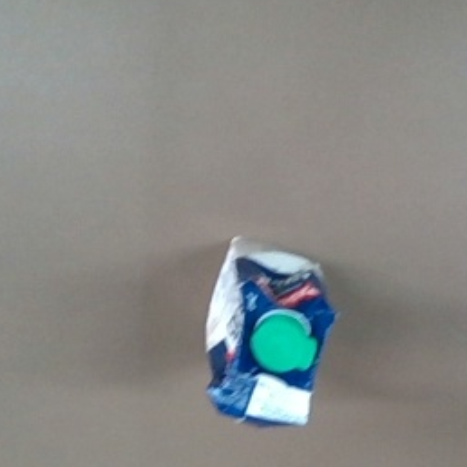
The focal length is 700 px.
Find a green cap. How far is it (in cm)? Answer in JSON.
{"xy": [283, 348], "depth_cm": 39.6}
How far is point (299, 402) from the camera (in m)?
0.406
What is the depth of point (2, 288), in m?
0.566
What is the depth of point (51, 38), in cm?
52.9
